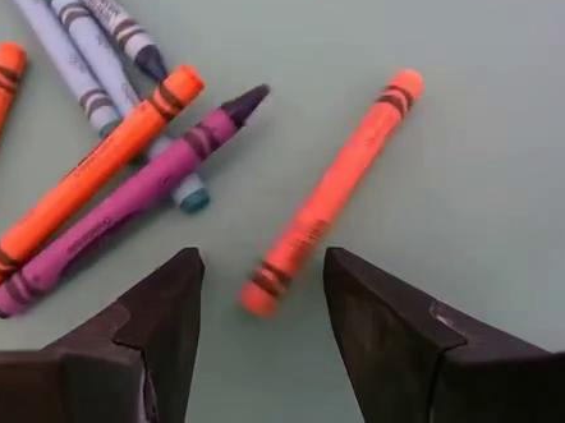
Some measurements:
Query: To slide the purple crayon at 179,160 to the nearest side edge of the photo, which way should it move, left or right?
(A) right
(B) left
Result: B
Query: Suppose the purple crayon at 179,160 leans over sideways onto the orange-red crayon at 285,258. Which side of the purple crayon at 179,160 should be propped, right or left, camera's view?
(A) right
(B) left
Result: A
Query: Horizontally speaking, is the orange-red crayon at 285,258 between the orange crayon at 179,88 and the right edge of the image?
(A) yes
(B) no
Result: A
